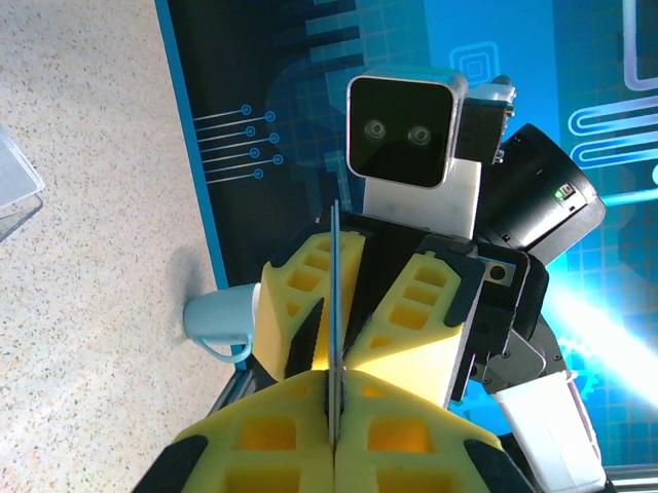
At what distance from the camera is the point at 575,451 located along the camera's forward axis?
0.329 metres

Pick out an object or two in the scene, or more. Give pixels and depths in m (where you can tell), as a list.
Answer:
- thin dark credit card (336, 298)
- light-blue mug (221, 321): 0.531 m

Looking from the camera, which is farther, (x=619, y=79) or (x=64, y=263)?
(x=619, y=79)

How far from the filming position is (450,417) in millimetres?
67

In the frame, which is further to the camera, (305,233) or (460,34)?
(460,34)

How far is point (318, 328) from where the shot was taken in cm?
12.3

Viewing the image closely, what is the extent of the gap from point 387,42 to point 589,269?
516mm

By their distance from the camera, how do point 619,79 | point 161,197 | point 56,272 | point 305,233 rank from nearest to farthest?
point 305,233 < point 56,272 < point 161,197 < point 619,79

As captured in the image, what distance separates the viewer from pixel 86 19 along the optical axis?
43.4 centimetres

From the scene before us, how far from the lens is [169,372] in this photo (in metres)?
0.495

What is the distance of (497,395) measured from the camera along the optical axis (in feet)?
0.951

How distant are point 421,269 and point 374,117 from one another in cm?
6.3

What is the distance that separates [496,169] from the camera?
223mm

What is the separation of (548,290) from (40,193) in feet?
2.429

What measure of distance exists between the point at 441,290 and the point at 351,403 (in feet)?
0.223

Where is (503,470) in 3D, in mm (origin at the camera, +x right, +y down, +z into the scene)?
(23, 30, 53)

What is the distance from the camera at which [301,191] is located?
711 millimetres

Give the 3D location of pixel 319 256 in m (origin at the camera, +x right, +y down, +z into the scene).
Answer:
(-0.004, 0.004, 0.146)
